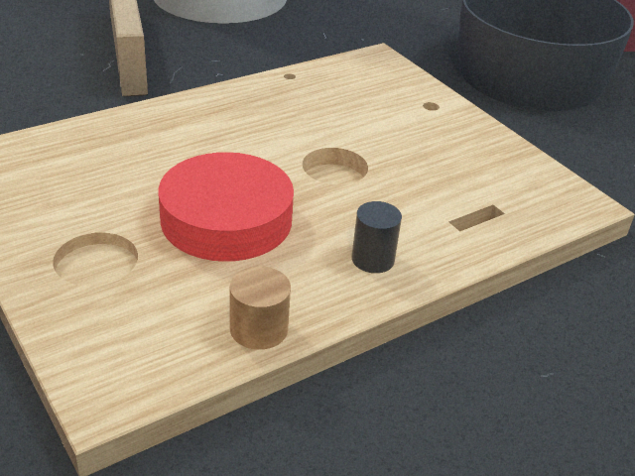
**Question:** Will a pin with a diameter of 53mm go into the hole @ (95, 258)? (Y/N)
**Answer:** N

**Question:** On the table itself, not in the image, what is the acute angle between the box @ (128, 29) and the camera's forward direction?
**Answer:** 17 degrees

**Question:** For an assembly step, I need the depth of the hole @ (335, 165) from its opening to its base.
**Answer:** 7mm

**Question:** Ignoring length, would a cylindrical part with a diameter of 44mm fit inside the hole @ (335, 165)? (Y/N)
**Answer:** N

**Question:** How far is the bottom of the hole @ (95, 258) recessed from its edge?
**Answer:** 5mm

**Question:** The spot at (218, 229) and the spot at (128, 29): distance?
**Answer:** 127mm

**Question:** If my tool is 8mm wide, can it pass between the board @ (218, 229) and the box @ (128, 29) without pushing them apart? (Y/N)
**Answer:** Y

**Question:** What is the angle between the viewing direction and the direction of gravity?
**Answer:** 51 degrees

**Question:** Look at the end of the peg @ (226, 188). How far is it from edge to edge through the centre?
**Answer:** 43mm

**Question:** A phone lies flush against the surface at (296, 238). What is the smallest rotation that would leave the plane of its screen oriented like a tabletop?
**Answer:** 0 degrees

